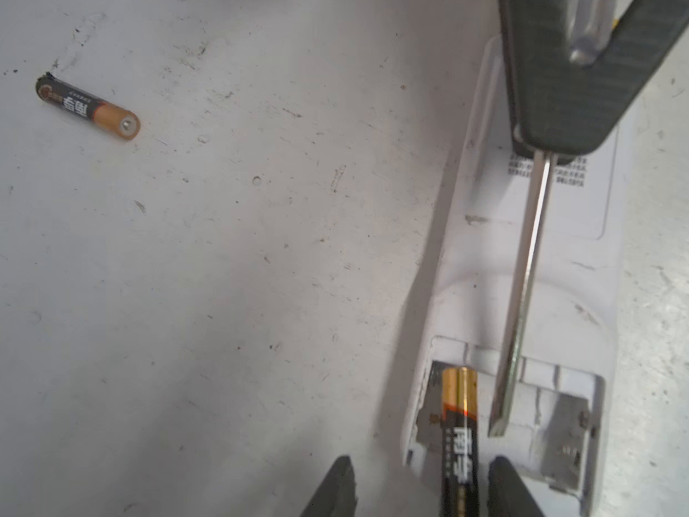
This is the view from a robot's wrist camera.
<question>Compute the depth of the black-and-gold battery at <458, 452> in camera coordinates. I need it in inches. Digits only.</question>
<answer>3.5</answer>
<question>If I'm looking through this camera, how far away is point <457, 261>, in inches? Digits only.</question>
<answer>4.5</answer>
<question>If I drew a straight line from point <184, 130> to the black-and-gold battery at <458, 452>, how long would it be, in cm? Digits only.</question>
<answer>15.3</answer>
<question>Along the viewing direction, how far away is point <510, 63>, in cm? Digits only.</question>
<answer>6.9</answer>
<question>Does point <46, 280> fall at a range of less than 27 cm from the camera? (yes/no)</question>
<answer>Yes</answer>
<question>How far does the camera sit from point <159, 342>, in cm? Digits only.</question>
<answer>14.9</answer>
